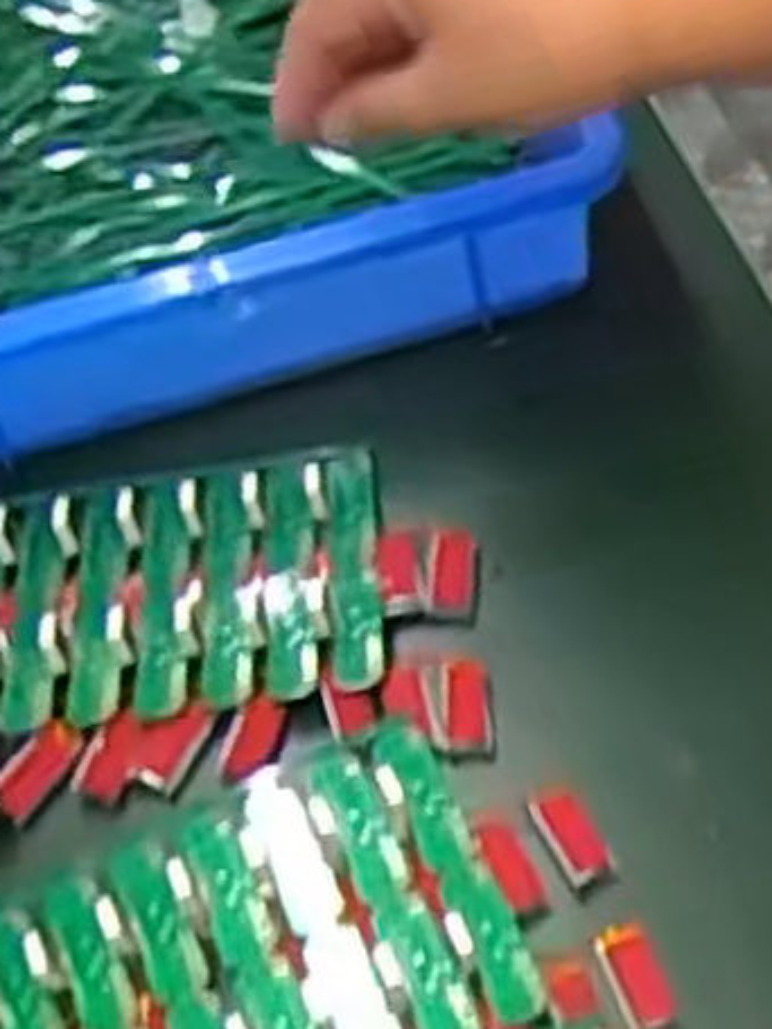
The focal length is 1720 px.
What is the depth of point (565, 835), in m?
0.508
